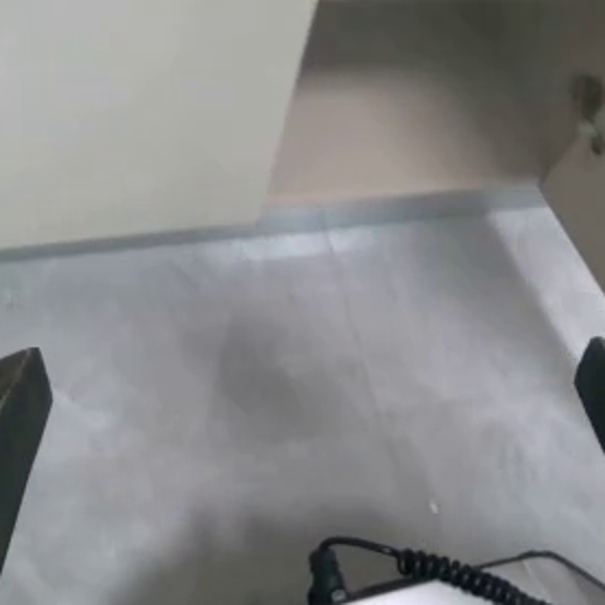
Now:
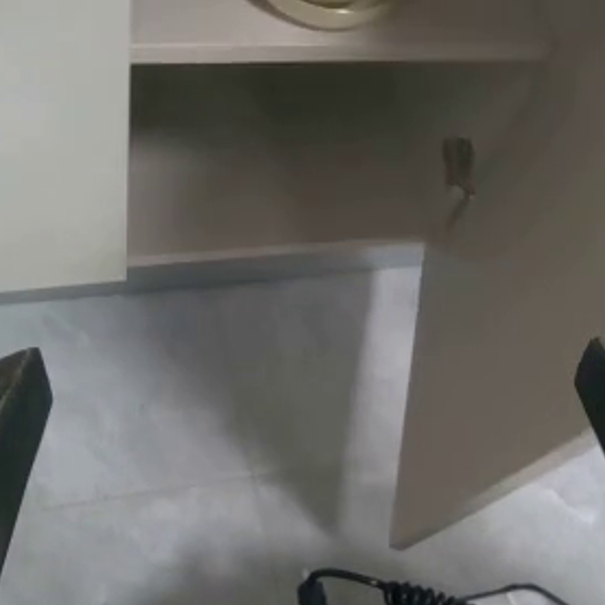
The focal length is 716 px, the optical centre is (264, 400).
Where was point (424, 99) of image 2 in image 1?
[547, 35]
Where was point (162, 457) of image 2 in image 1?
[288, 396]
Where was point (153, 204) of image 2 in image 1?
[282, 145]
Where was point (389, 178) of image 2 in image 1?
[506, 117]
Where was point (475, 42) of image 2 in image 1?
out of view
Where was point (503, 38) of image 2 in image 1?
out of view
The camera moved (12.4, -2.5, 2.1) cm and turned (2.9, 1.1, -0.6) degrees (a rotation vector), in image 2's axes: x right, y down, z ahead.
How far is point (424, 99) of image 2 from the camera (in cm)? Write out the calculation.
In image 1: (547, 35)
Lens distortion: small
Without the rotation = (547, 35) rotated by (-2.9, -1.1, 0.6) degrees = (528, 85)
Disparity in x = 528 - 424 = 104 px
Pixels from centre = 528 - 264 = 264 px
Depth = (focal length × move right - pixels from centre × move ahead) / disparity = (716 × 12.4 - 264 × 2.1) / 104 = (8878.4 - 554.4) / 104 = 8324 / 104 = 80.0 cm
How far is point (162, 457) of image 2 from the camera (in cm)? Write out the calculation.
In image 1: (288, 396)
Lens distortion: small
Without the rotation = (288, 396) rotated by (-2.9, -1.1, 0.6) degrees = (274, 432)
Disparity in x = 274 - 162 = 112 px
Pixels from centre = 274 - 264 = 10 px
Depth = (focal length × move right - pixels from centre × move ahead) / disparity = (716 × 12.4 - 10 × 2.1) / 112 = (8878.4 - 21) / 112 = 8857.4 / 112 = 79.1 cm
